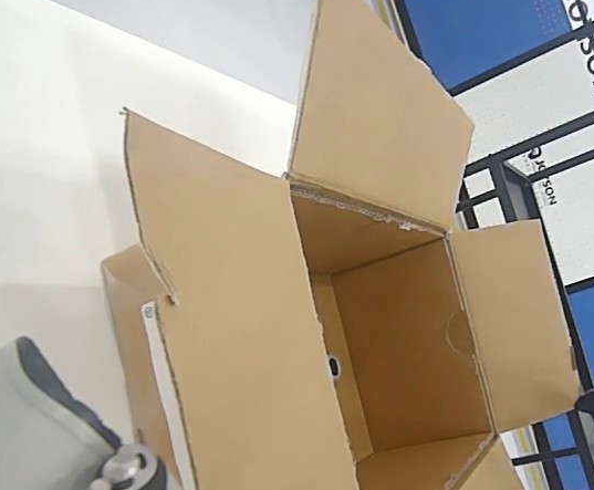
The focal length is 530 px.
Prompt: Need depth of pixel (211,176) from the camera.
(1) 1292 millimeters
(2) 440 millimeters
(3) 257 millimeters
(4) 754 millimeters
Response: (3) 257 millimeters

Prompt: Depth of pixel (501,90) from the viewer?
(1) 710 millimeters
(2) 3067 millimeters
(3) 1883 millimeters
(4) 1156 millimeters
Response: (2) 3067 millimeters

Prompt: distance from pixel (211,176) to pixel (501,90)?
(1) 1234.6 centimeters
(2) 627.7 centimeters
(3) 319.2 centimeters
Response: (3) 319.2 centimeters

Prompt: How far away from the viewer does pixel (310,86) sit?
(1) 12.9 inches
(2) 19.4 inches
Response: (1) 12.9 inches

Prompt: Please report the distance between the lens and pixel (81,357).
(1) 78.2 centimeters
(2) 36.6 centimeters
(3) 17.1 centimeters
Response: (2) 36.6 centimeters

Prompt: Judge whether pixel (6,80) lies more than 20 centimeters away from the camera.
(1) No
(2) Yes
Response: (2) Yes

